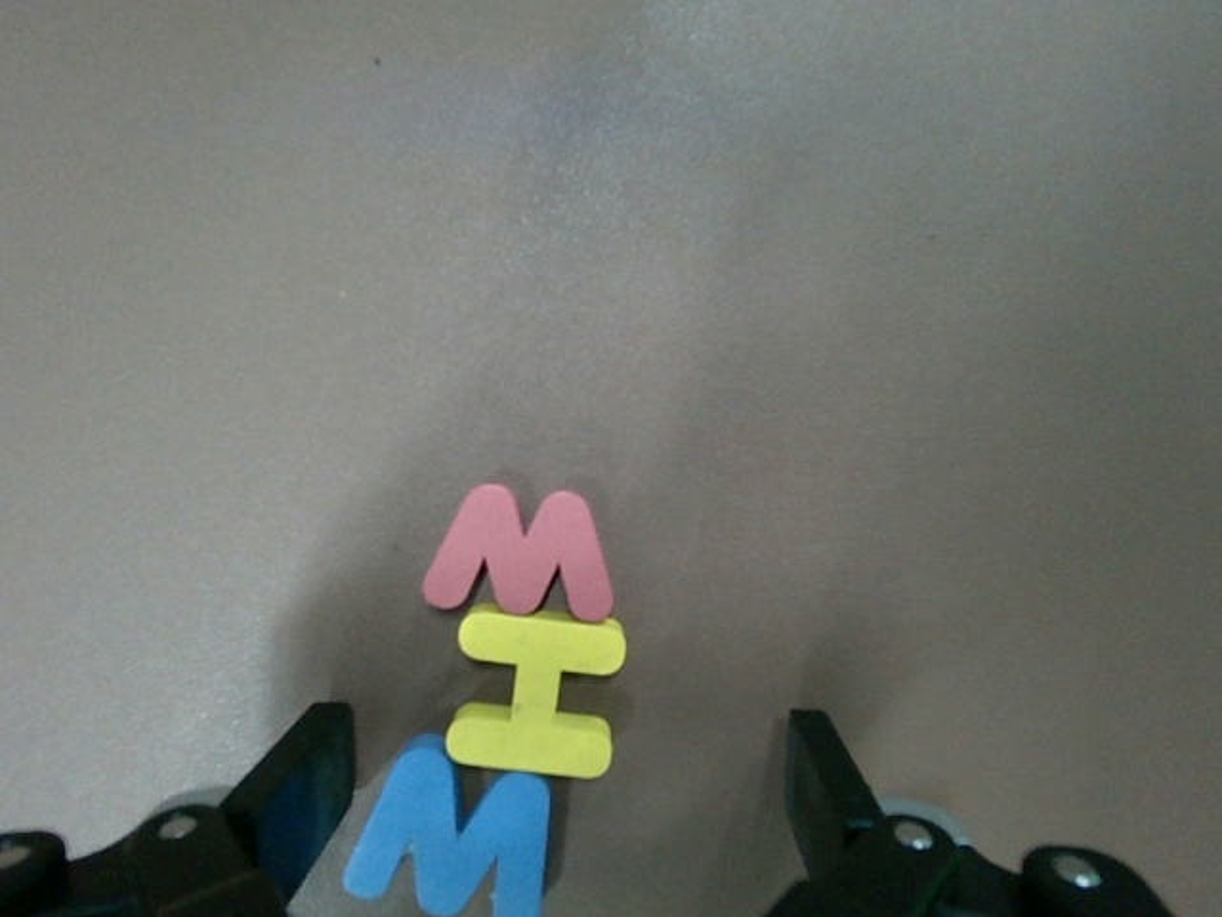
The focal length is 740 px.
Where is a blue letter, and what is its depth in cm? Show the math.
Position in the image: (413, 820)
Edges: (372, 810), (545, 853)
Apparent size = sqrt((545 - 372)**2 + (853 - 810)**2) = 178 px
Physical size ~ 3.4 cm
Distance from the camera = focal length * physical size / apparent size = 740 * 3.4 / 178 = 14.1 cm
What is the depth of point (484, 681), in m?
0.147
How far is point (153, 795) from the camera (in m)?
0.145
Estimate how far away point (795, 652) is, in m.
0.149
